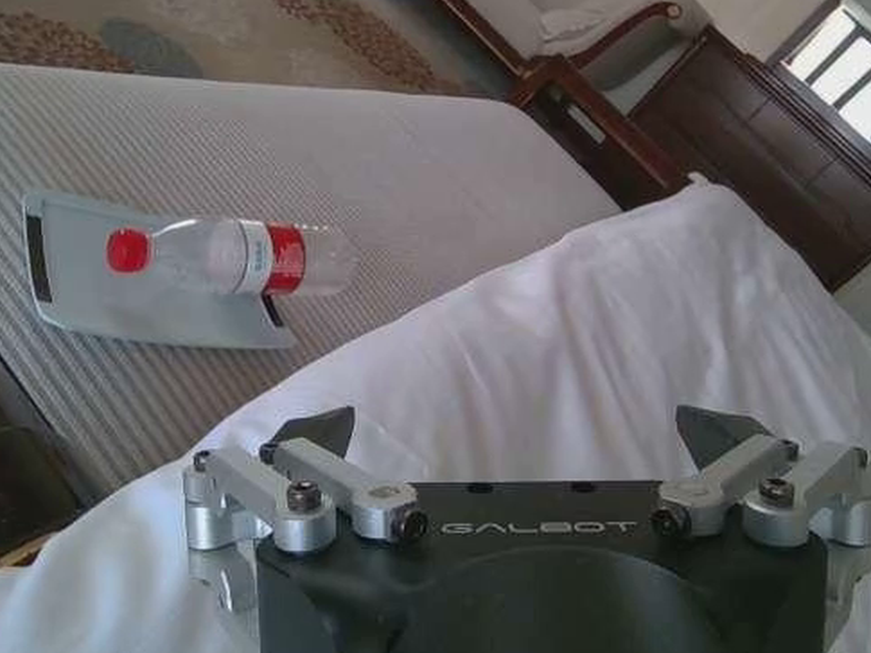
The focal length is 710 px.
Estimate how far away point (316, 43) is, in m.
2.376
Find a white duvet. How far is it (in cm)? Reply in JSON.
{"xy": [550, 370], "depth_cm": 48.1}
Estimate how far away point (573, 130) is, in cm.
342.6
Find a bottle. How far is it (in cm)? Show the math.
Position in the image: (214, 257)
Opposite edges: (106, 254), (356, 259)
Span in pixels = √((356 - 106)² + (259 - 254)²) = 250 px
Physical span ≈ 21.3 cm
Depth = focal length · physical span / span in pixels = 710 · 21.3 / 250 = 60.5 cm
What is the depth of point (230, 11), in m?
2.133
